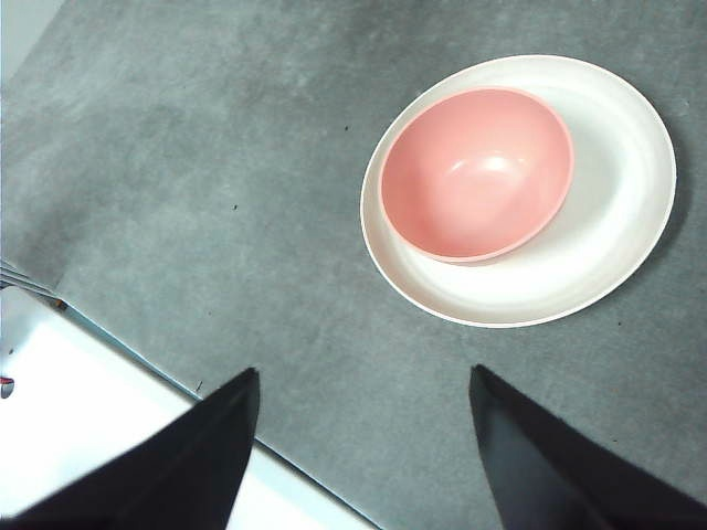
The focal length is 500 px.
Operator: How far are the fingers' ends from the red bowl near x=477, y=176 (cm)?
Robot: 28.2
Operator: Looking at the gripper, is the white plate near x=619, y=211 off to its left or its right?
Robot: right
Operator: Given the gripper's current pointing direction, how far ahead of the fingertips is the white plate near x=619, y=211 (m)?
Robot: 0.208
